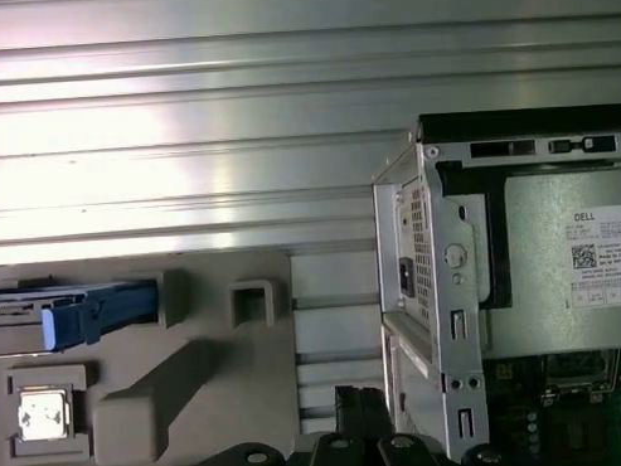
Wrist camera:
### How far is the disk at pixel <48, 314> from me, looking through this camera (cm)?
That's 20.3 cm.

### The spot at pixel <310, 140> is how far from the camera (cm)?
36.9 cm from the camera.

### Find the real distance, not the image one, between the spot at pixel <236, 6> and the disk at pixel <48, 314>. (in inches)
Around 10.5 in, point to point.

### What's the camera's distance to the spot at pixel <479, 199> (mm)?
The depth is 195 mm.

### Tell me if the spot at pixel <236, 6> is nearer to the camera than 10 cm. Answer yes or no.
no

